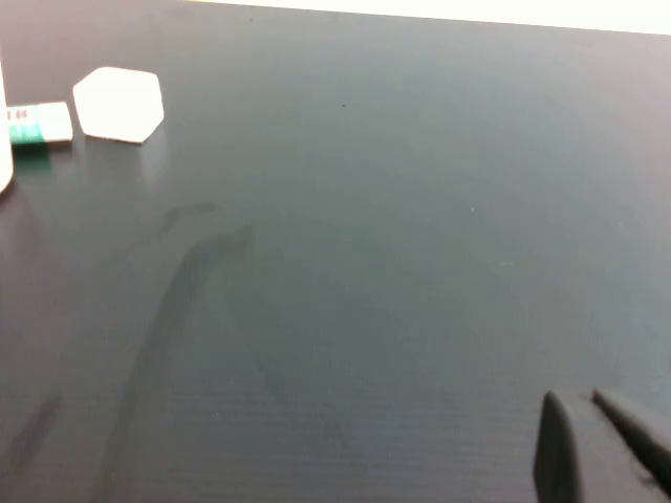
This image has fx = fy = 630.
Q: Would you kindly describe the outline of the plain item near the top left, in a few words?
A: Angular, with several straight sides
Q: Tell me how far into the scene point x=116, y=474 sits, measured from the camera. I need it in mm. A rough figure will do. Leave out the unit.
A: 215
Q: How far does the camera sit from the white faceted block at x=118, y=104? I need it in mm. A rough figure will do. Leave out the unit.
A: 371
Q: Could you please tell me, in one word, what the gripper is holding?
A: Nothing
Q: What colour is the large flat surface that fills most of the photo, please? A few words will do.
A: Dark grey, almost black
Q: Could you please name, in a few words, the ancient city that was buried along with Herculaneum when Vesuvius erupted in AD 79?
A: Pompeii, in Italy
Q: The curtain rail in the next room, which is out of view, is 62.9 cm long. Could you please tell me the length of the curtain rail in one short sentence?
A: The curtain rail is 62.9 cm long.
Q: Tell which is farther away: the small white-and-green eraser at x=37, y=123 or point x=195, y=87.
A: point x=195, y=87
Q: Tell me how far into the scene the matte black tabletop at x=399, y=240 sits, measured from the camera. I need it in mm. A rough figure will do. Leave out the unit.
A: 324
